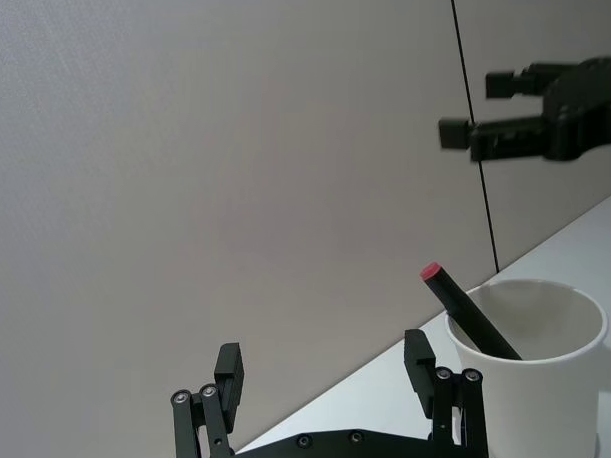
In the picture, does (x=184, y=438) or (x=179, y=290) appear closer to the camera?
(x=184, y=438)

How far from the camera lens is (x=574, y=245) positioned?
0.511m

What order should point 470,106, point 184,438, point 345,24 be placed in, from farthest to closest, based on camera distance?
point 470,106, point 345,24, point 184,438

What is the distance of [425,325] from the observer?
451 mm

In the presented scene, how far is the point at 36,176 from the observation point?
0.256 m

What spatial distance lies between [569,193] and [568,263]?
129 millimetres

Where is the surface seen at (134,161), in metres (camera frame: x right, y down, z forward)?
(-0.123, -0.049, 0.283)

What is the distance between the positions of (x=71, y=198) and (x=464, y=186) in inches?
15.18

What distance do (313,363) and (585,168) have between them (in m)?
0.485

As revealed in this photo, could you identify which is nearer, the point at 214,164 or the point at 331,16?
the point at 214,164

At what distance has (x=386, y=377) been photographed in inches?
15.59

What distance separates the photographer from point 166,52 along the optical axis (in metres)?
0.280

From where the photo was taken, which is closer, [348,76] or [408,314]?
[348,76]

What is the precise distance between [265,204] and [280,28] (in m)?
0.145

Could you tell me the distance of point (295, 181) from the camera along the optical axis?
0.346 meters

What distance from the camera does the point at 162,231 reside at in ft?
0.984

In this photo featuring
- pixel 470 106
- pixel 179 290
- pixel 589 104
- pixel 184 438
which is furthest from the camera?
pixel 470 106

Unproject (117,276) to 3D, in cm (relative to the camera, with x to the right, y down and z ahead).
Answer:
(-13.8, 3.5, 29.0)

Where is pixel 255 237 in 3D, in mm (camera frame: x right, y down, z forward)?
(-43, 7, 337)

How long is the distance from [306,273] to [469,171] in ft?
0.752

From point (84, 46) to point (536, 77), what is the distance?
30.5cm

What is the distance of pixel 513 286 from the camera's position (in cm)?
27.7

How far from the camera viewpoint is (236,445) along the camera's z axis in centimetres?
35.9
